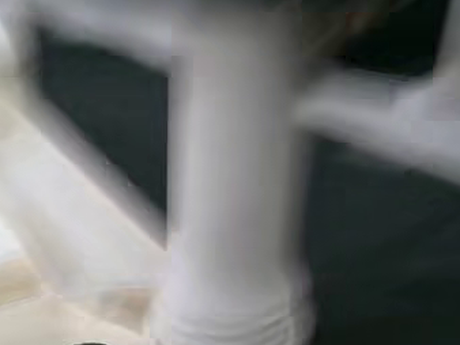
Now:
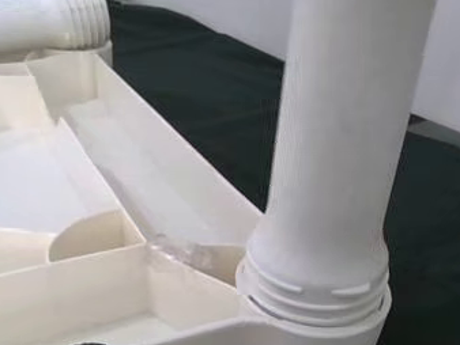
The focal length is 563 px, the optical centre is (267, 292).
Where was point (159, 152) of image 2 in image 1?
[73, 195]
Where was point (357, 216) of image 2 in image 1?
[256, 253]
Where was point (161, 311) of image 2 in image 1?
out of view
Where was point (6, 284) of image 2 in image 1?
out of view
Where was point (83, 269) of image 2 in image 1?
out of view
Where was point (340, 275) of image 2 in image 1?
[246, 311]
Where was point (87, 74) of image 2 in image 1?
out of view
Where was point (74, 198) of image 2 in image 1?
out of view
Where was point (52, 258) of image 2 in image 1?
out of view
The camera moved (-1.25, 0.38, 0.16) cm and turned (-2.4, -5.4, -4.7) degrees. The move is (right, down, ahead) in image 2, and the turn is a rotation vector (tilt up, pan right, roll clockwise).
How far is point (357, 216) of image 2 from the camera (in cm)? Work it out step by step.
In image 1: (256, 253)
Lens distortion: small
Without the rotation = (256, 253) rotated by (2.4, 5.4, 4.7) degrees = (313, 230)
Disparity in x = 313 - 357 = -44 px
Pixels from centre = 313 - 267 = 46 px
Depth = (focal length × move right - pixels from centre × move ahead) / disparity = (563 × (-1.25) - 46 × 0.16) / (-44) = (-703.75 - 7.36) / (-44) = -711.11 / (-44) = 16.2 cm
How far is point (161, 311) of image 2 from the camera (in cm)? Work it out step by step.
In image 1: out of view, so can't triangulate
Depth by eye ≈ 20.7 cm
